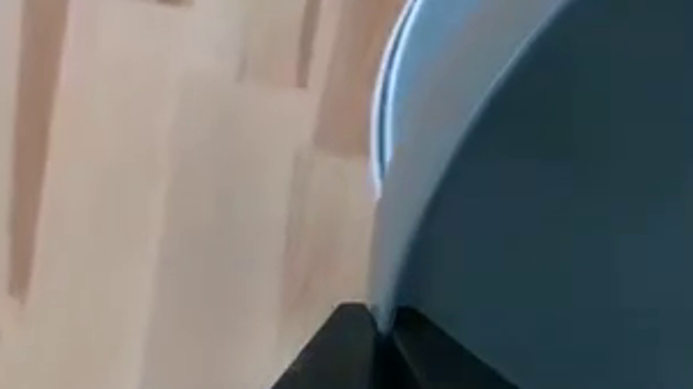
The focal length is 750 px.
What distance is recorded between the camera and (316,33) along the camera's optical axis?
0.920 ft

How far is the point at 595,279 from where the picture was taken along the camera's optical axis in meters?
0.13

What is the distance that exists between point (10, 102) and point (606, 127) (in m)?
0.22

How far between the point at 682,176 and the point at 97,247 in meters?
0.21

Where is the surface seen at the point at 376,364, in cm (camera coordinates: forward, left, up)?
(8.6, -0.3, -2.0)

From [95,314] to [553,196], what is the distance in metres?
0.20

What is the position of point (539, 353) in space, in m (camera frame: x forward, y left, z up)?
(0.133, -0.034, -0.028)

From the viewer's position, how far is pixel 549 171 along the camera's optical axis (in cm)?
12.2

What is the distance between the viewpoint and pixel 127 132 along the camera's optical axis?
10.68 inches

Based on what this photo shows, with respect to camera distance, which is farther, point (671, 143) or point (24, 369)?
point (24, 369)

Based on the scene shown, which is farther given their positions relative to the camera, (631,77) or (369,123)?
(369,123)

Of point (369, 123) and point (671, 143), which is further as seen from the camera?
point (369, 123)

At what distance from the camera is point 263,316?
0.28m

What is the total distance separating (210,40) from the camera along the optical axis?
275mm

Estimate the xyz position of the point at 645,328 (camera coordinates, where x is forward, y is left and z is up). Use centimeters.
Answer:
(13.9, -5.5, -2.5)

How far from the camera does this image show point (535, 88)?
115 millimetres

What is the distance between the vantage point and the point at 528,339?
0.432ft

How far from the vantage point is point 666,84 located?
0.12 metres

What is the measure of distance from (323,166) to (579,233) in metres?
0.16

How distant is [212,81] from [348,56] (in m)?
0.05

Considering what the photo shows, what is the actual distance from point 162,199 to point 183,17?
67mm
